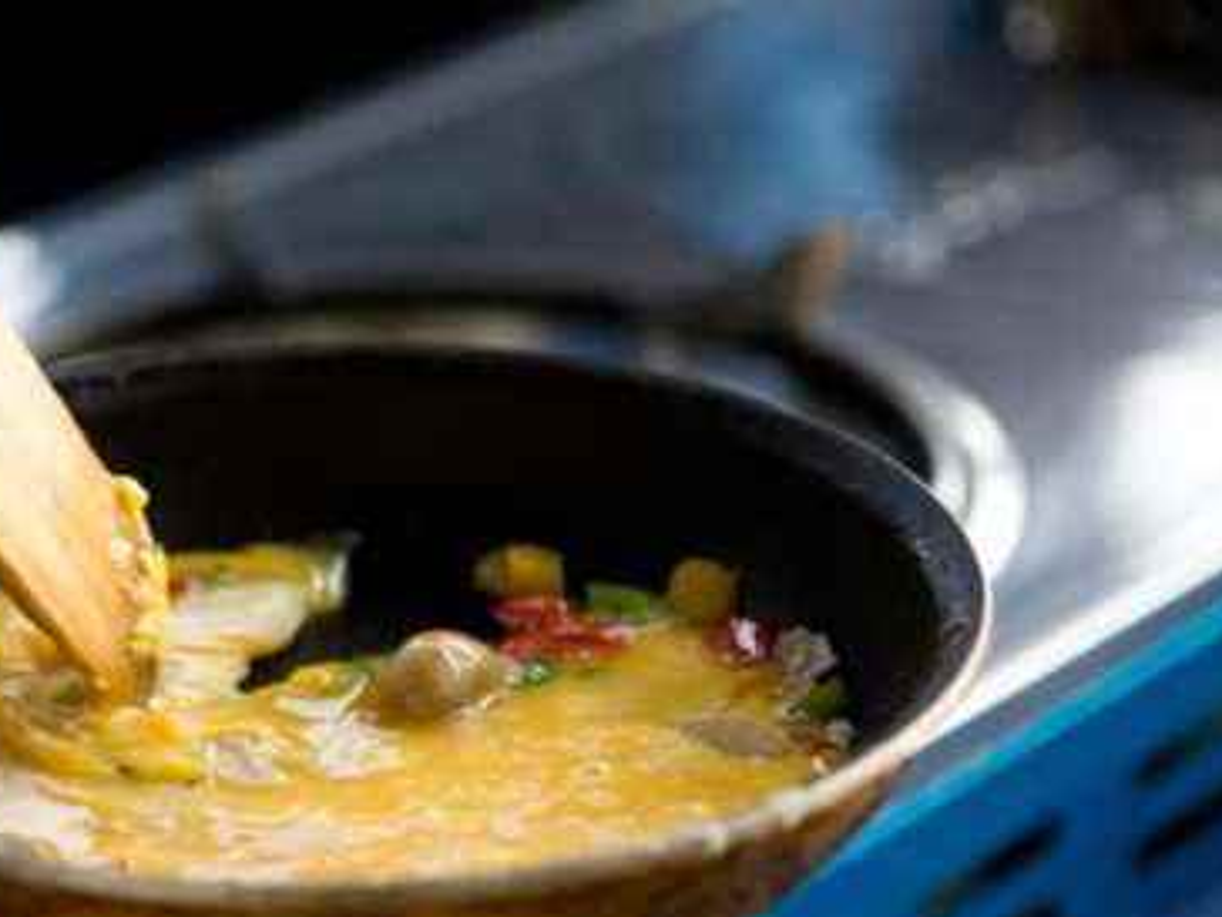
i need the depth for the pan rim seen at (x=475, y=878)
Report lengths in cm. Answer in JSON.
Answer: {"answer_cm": 73.3}
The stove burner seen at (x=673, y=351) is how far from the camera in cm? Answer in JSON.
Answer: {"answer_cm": 113.6}
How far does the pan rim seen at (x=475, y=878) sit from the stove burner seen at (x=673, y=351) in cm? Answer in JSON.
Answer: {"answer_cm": 42.2}
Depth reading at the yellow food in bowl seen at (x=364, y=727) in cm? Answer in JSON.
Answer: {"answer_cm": 84.9}
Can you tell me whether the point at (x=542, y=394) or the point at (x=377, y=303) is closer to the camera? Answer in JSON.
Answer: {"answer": "point at (x=542, y=394)"}
